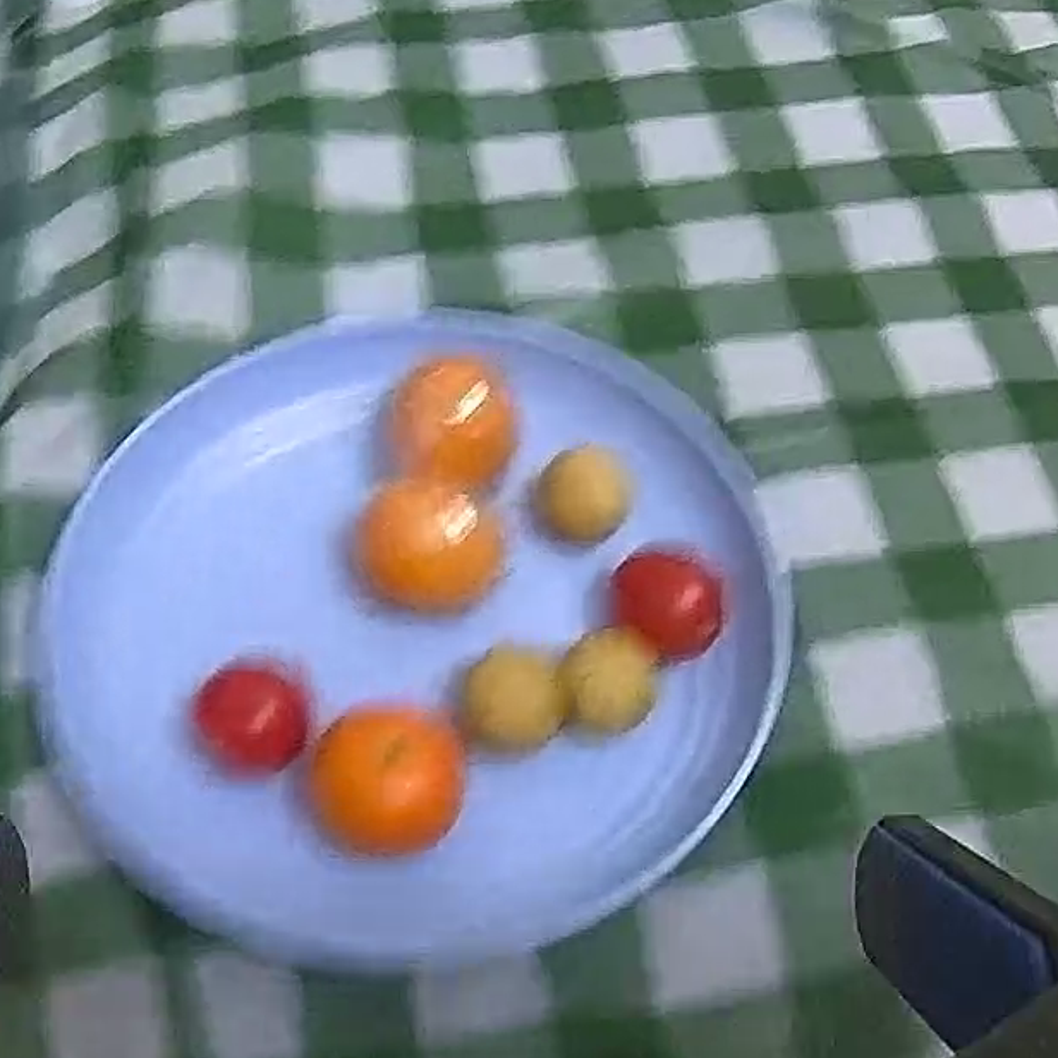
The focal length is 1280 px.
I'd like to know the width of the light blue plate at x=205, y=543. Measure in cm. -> about 19.8 centimeters
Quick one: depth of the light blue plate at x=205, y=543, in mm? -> about 365 millimeters
